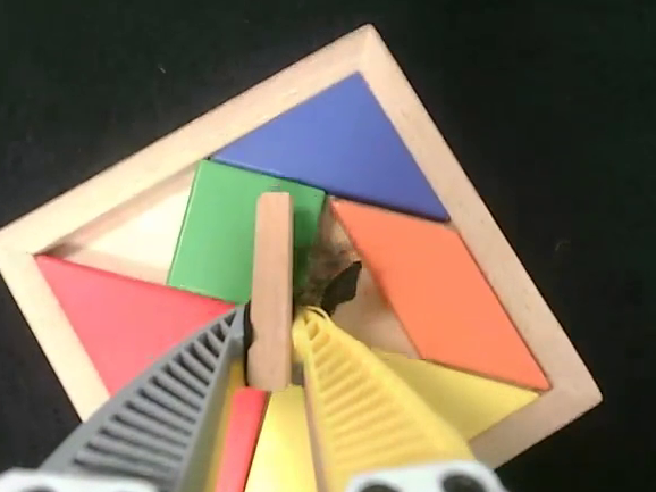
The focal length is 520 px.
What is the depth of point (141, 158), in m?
0.14
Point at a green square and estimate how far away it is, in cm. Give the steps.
Location: (225, 233)
Edge pixels: (229, 301), (263, 173)
Size in the image = √((263 − 229)² + (301 − 173)²) = 132 px
Physical size ≈ 3.5 cm
Distance from the camera = focal length × physical size / size in the image = 520 × 3.5 / 132 = 13.8 cm
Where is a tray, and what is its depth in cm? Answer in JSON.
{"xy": [469, 205], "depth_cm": 14.2}
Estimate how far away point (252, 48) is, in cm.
14.9
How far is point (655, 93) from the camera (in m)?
0.15
